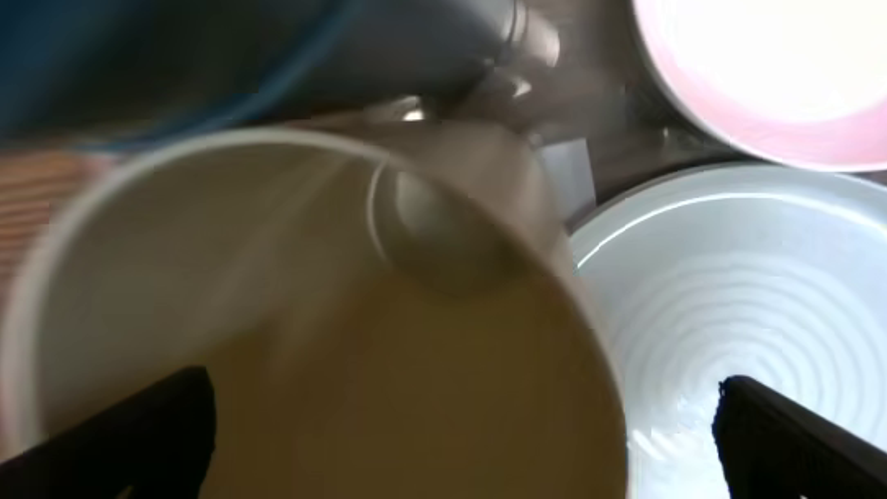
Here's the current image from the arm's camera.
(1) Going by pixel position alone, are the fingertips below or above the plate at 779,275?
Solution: below
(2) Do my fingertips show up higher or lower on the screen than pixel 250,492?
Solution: higher
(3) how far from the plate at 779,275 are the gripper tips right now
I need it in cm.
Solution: around 16.5 centimetres
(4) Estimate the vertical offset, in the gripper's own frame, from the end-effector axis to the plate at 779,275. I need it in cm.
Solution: 4.3 centimetres down
